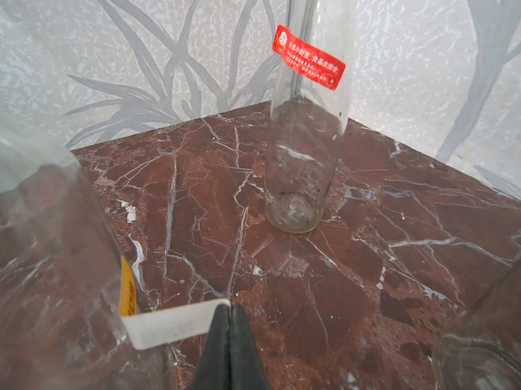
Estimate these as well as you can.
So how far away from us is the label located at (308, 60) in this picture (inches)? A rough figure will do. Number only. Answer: 8
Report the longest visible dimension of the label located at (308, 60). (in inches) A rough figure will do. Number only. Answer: 3
